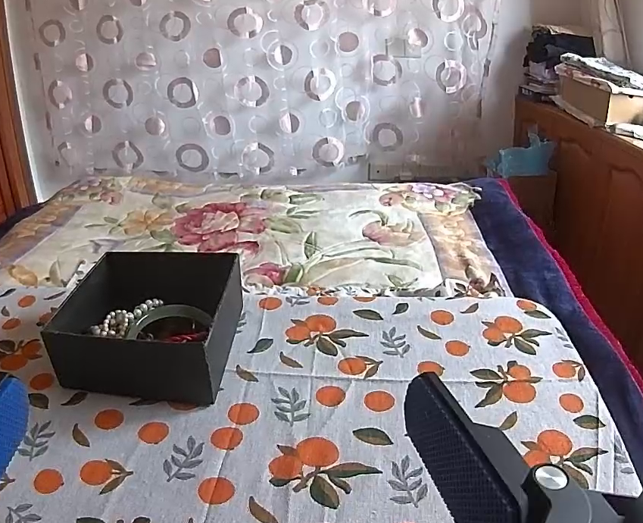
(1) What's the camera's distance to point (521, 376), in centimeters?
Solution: 33.8cm
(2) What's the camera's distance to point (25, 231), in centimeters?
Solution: 107.4cm
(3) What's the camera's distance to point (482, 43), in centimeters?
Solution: 193.7cm
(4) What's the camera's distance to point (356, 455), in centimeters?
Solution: 27.8cm
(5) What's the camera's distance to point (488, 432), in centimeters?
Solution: 9.0cm
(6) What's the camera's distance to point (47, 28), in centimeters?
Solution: 178.7cm
